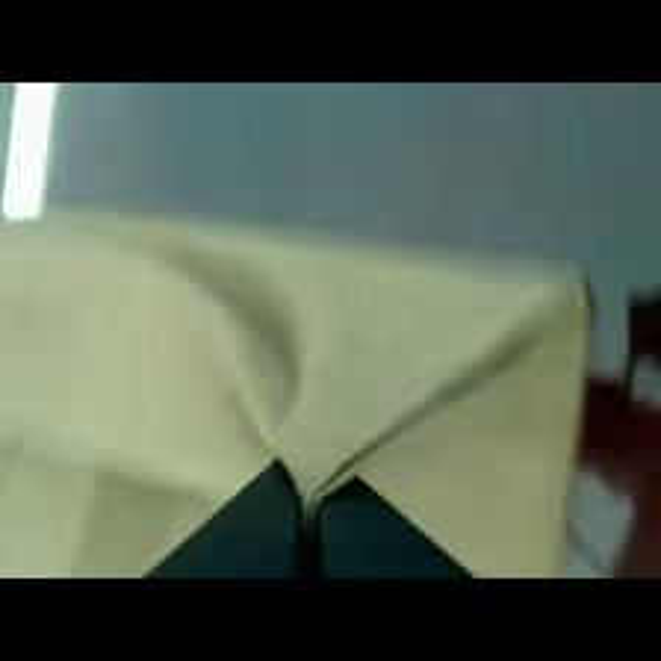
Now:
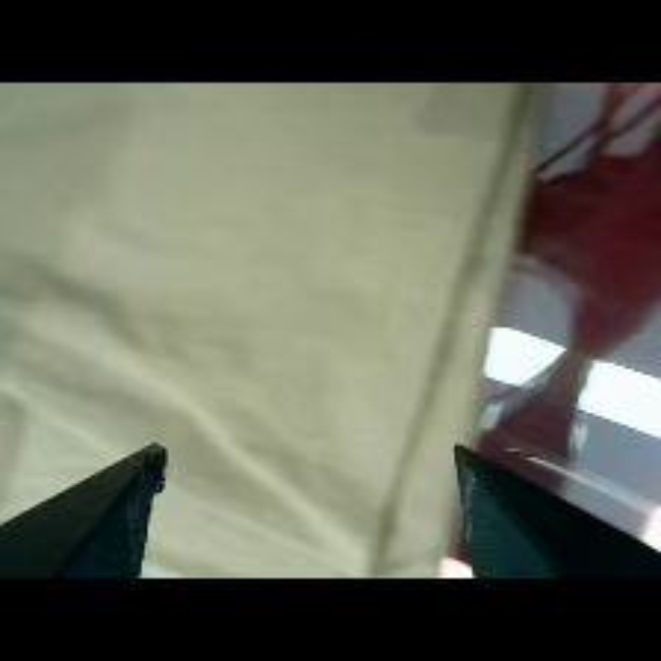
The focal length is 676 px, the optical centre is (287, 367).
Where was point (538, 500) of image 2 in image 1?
on the gripper
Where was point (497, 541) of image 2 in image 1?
on the gripper
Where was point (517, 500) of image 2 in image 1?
on the gripper
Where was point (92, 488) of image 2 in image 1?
on the gripper
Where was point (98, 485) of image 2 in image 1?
on the gripper
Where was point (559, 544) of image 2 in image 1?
on the gripper
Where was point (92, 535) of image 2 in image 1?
on the gripper
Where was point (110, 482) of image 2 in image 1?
on the gripper
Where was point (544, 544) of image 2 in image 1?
on the gripper
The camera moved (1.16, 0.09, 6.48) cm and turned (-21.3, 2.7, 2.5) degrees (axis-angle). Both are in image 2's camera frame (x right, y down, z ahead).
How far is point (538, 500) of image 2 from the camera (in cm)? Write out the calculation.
In image 1: it moves with the camera, so can't triangulate
Estimated depth ≈ 13.3 cm
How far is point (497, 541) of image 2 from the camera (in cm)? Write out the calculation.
In image 1: it moves with the camera, so can't triangulate
Estimated depth ≈ 14.0 cm
